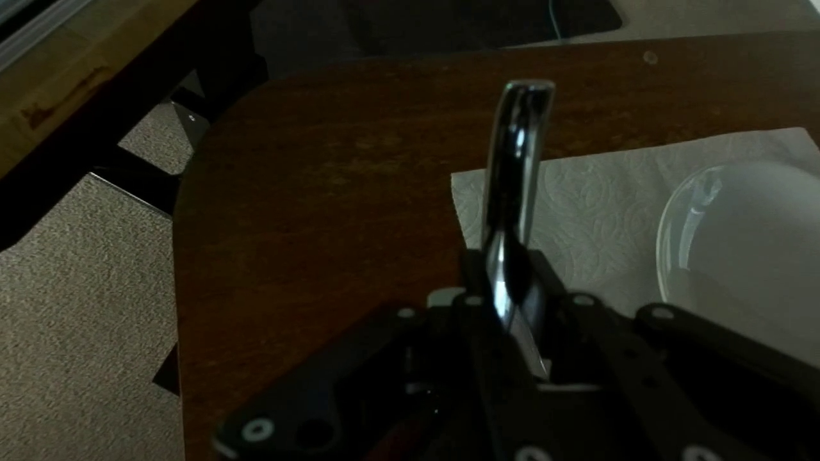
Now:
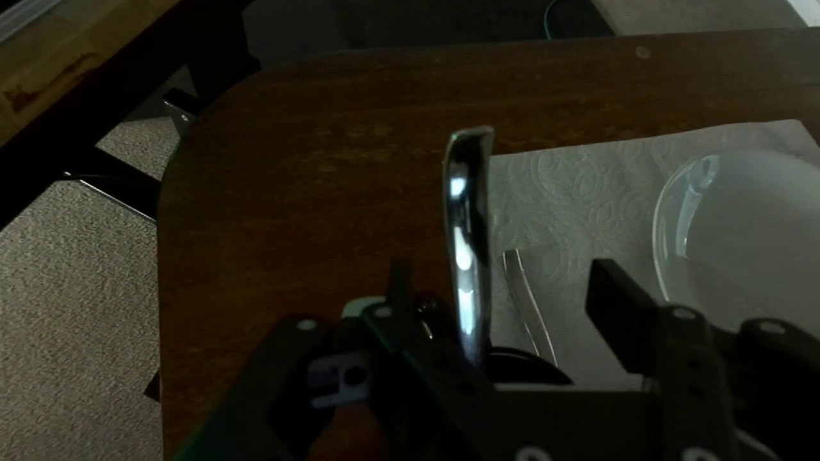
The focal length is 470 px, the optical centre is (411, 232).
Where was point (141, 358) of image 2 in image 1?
[148, 346]
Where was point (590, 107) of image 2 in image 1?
[597, 116]
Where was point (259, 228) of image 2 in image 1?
[271, 242]
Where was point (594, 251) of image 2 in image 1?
[598, 263]
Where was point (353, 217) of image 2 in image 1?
[364, 230]
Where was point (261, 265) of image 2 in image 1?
[275, 279]
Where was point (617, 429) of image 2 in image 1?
on the gripper
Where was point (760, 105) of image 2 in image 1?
[766, 112]
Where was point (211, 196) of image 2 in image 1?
[225, 210]
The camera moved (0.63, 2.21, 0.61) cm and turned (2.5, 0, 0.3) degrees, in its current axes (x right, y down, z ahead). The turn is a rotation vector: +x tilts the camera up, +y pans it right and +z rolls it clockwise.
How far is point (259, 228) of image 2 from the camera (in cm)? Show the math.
In image 1: (271, 242)
Lens distortion: small
Corrected for the turn = (271, 242) rotated by (-2.5, 0, -0.3) degrees = (271, 263)
Shift in y = 263 − 228 = 35 px
Pixels from centre = 263 − 232 = 31 px
Depth = (focal length × move down − pixels from centre × move ahead) / shift = (470 × 2.21 − 31 × 0.61) / 35 = (1038.7 − 18.91) / 35 = 1019.79 / 35 = 29.1 cm
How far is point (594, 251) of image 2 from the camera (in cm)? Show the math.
In image 1: (598, 263)
Lens distortion: small
Corrected for the turn = (598, 263) rotated by (-2.5, 0, -0.3) degrees = (599, 283)
Shift in y = 283 − 251 = 32 px
Pixels from centre = 283 − 232 = 51 px
Depth = (focal length × move down − pixels from centre × move ahead) / shift = (470 × 2.21 − 51 × 0.61) / 32 = (1038.7 − 31.11) / 32 = 1007.59 / 32 = 31.5 cm
